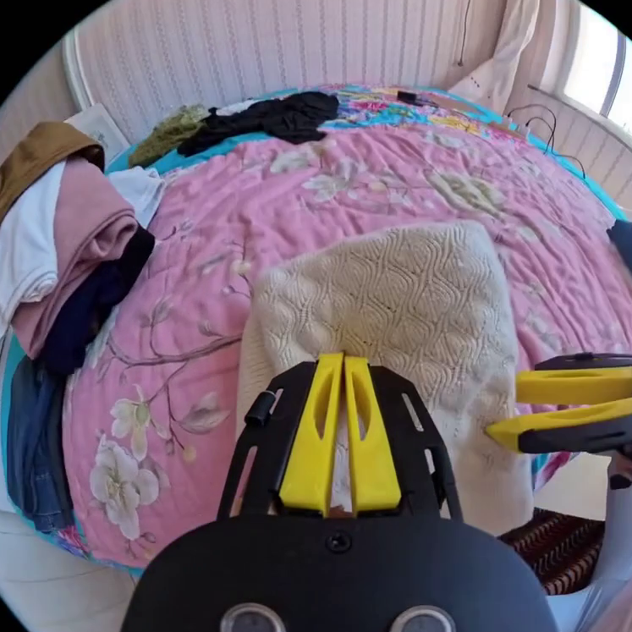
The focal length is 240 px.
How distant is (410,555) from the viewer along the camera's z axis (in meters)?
0.032

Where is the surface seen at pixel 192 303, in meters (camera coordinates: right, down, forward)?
(-0.134, -0.017, 0.242)

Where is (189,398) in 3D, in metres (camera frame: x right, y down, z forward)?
(-0.116, 0.069, 0.191)

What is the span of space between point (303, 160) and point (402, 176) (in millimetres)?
180

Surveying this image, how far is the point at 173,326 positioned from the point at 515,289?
1.268 ft

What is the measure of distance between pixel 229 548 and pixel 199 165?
26.32 inches

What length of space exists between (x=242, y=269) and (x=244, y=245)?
0.043 m

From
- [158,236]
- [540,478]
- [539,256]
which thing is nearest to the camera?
[540,478]

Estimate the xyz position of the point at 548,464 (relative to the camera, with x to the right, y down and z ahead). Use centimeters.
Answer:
(24.8, 15.1, 13.8)

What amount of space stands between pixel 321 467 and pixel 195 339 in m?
0.197

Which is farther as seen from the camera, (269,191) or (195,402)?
(269,191)

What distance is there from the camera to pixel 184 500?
0.488 ft

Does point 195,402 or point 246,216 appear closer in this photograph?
point 195,402

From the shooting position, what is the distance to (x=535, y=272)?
22.6 cm

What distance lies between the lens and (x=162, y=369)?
0.206 meters

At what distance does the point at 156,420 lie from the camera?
7.23 inches

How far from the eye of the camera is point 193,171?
45.8cm

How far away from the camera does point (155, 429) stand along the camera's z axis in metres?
0.180

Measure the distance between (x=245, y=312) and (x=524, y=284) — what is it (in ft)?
1.054

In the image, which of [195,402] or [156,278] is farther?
[156,278]

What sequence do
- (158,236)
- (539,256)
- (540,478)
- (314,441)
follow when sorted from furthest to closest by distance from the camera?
(158,236) → (539,256) → (540,478) → (314,441)

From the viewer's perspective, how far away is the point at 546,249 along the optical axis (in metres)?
0.241

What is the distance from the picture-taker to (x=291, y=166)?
1.288 ft
